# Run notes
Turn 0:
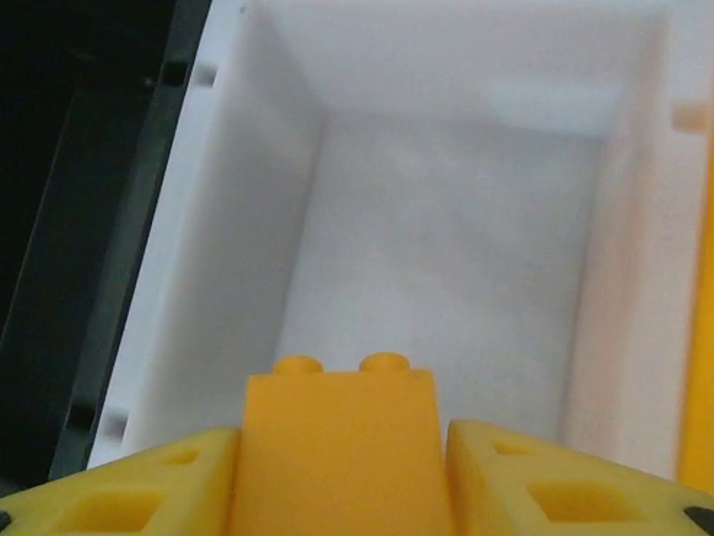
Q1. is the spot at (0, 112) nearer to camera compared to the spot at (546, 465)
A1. No.

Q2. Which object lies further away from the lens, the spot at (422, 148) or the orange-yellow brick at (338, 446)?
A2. The spot at (422, 148).

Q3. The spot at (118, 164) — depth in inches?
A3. 9.3 in.

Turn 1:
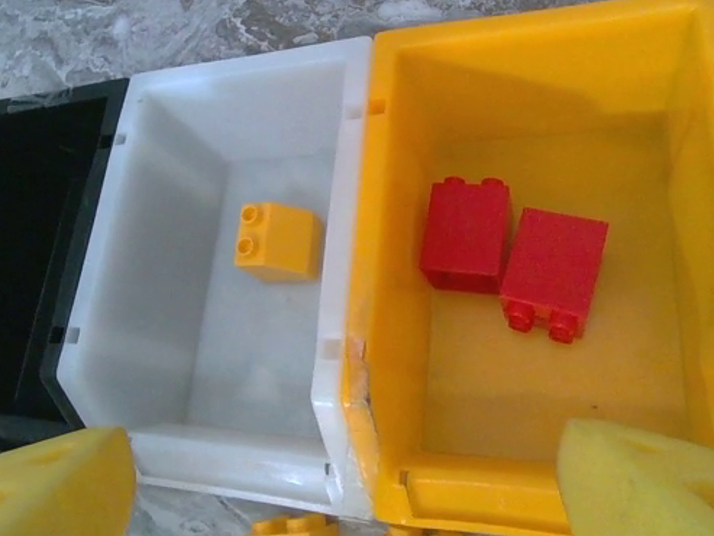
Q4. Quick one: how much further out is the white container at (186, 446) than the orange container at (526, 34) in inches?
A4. 1.4 in.

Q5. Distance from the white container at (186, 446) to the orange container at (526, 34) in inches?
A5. 8.1 in.

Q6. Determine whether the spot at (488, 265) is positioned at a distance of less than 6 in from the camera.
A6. No.

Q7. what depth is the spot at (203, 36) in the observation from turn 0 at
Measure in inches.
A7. 5.7 in.

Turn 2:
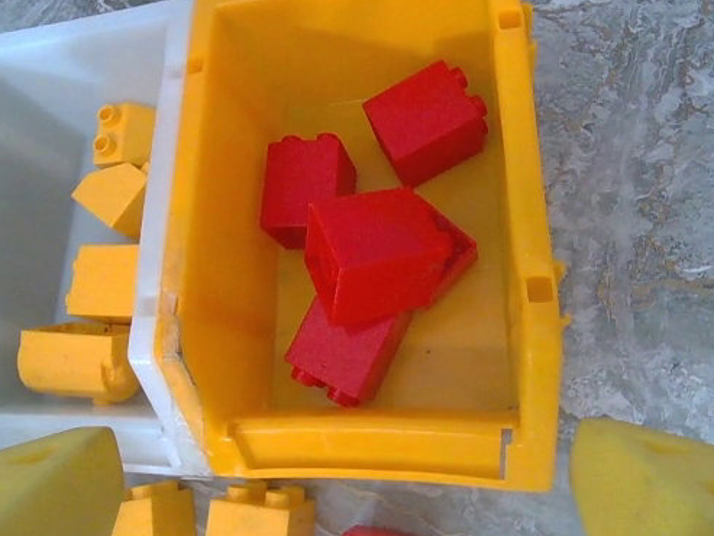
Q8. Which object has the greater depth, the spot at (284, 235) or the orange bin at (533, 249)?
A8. The spot at (284, 235).

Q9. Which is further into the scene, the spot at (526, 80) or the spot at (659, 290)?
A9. The spot at (659, 290).

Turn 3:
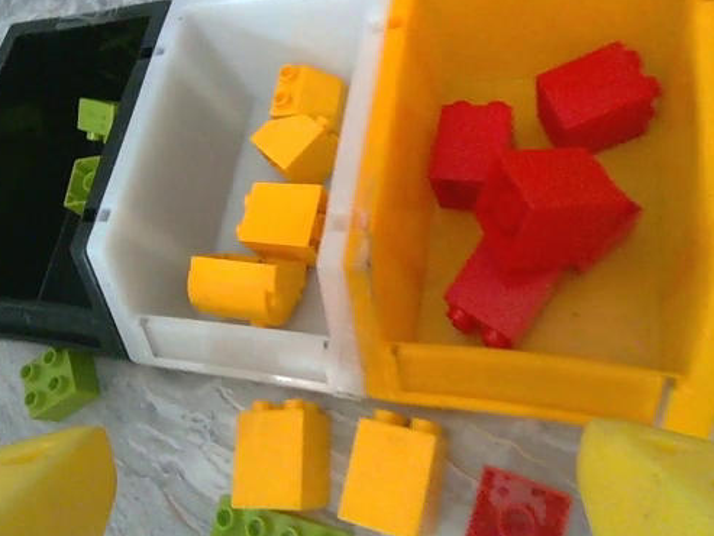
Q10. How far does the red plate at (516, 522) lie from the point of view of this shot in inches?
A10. 8.2 in.

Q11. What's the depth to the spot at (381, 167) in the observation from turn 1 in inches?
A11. 7.8 in.

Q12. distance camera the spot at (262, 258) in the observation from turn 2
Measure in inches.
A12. 9.4 in.

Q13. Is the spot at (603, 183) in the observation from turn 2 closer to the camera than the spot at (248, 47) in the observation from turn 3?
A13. Yes.

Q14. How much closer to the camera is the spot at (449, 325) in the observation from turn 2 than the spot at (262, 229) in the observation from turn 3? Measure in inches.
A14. 1.4 in.

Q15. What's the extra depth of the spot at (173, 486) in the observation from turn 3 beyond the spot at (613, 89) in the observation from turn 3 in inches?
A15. 1.7 in.

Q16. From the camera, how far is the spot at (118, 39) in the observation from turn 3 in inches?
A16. 12.1 in.

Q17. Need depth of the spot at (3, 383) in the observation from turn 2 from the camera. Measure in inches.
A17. 9.8 in.

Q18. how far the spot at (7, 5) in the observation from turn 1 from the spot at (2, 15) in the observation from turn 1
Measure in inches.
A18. 0.4 in.

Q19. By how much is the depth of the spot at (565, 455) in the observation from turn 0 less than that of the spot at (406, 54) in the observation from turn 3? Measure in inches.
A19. 5.7 in.

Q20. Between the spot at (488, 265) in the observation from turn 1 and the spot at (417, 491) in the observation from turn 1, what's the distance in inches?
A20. 3.4 in.

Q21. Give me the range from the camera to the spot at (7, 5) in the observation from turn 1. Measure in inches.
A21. 17.9 in.

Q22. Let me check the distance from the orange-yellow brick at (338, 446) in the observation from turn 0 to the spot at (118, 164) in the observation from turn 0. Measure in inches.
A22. 7.6 in.

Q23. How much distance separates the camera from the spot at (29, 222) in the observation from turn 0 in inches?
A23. 9.3 in.

